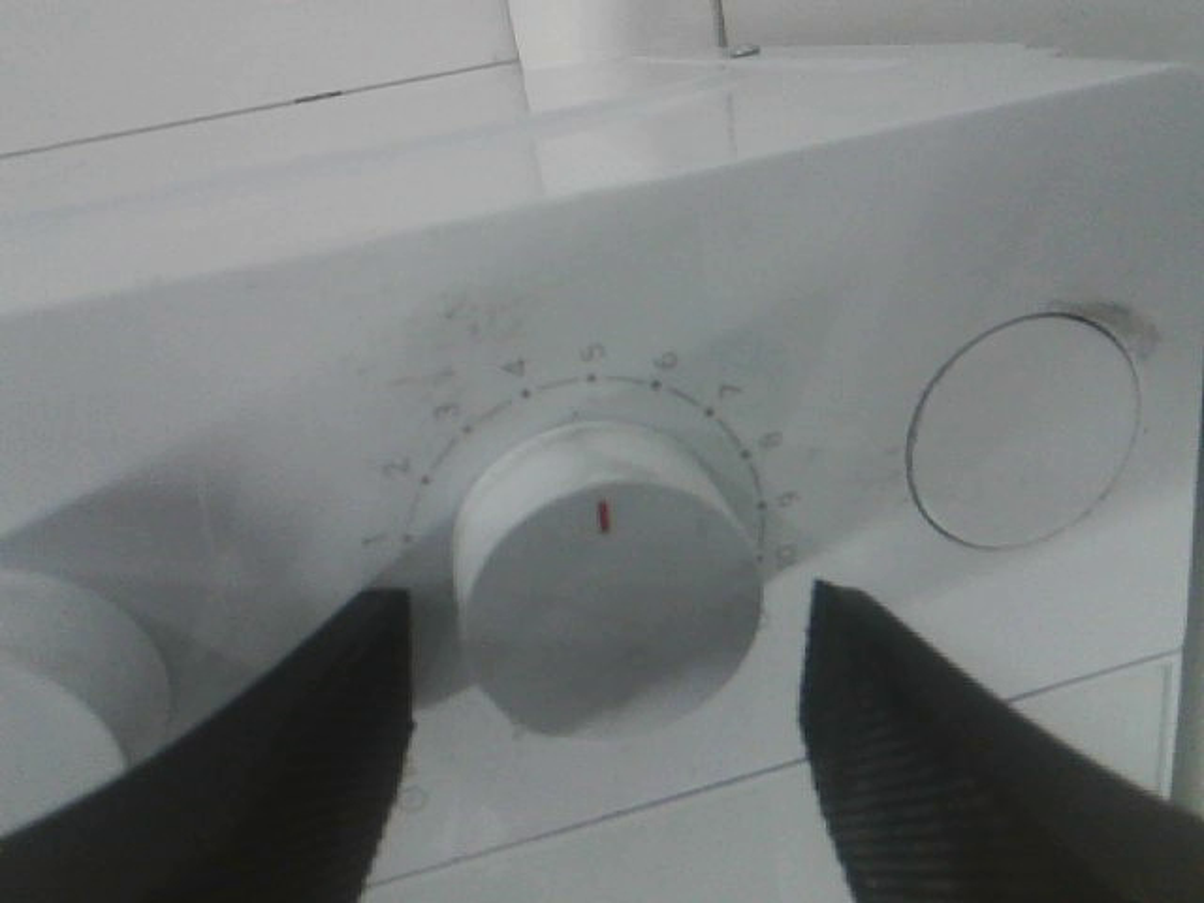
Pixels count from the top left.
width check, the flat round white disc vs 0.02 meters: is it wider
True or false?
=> true
